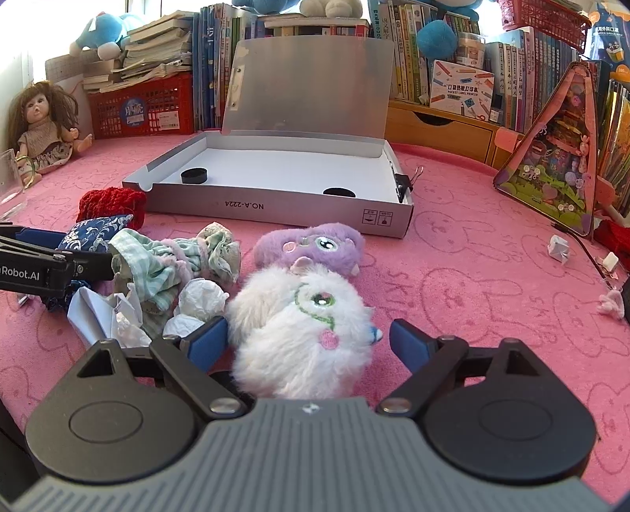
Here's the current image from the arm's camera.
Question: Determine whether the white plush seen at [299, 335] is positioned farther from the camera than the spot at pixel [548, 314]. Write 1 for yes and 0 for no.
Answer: 0

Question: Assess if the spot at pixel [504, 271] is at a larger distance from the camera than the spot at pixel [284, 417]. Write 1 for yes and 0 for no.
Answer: 1

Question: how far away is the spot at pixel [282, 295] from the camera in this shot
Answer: 5.9 inches.

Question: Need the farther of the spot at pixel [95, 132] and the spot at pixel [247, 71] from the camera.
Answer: The spot at pixel [95, 132].

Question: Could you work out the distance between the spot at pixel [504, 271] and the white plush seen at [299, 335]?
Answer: 8.4 inches.

